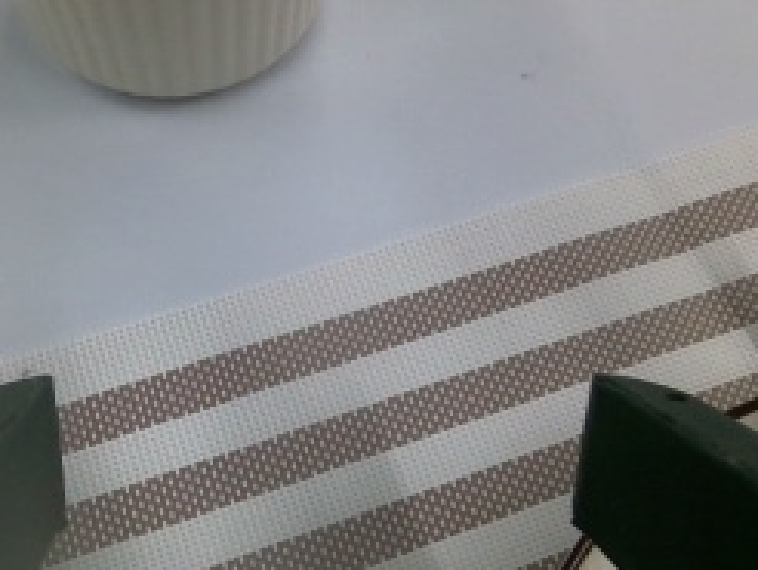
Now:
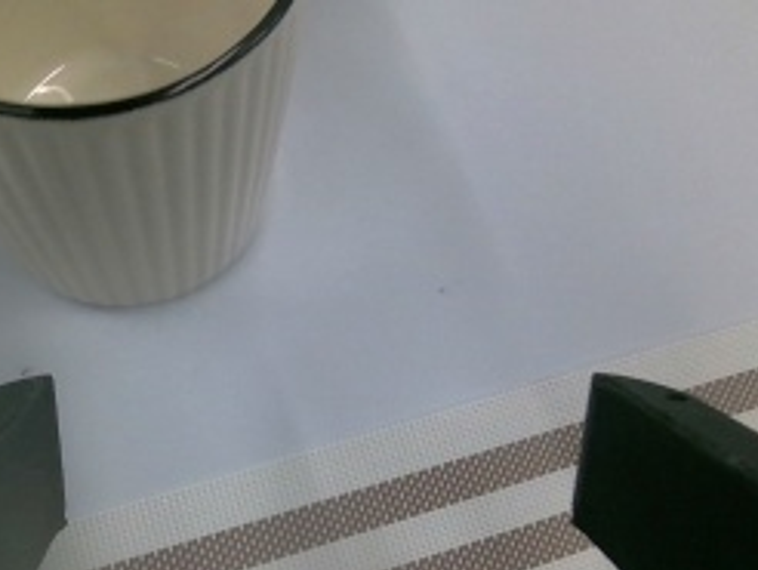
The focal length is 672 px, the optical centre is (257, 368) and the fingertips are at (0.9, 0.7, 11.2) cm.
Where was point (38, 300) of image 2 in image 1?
[70, 94]
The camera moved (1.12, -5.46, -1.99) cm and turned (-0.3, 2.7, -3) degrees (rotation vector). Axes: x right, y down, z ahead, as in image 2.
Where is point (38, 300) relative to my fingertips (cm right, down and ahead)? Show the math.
In image 1: (70, 94)
Lens distortion: small
Corrected for the turn = (70, 94) rotated by (0.3, -2.7, 3) degrees = (50, 76)
Parallax in y = 76 - 300 = -224 px
Pixels from centre = 76 - 368 = -292 px
Depth = (focal length * move down - pixels from centre * move ahead) / parallax = (672 * (-5.46) - (-292) * (-1.99)) / (-224) = (-3669.12 - 581.08) / (-224) = -4250.2 / (-224) = 19.0 cm
Right of the camera = (x - centre x) * depth / focal length = (38 - 257) * 19.0 / 672 = -6.2 cm
Down from the camera = (y - centre y) * depth / focal length = (300 - 368) * 19.0 / 672 = -1.9 cm
From the fingertips = (right, down, depth) - fingertips = (-6.2, -1.9, 19.0) - (0.9, 0.7, 11.2) = (-7.1, -2.6, 7.8) cm
Is that point where the fingertips would close? no
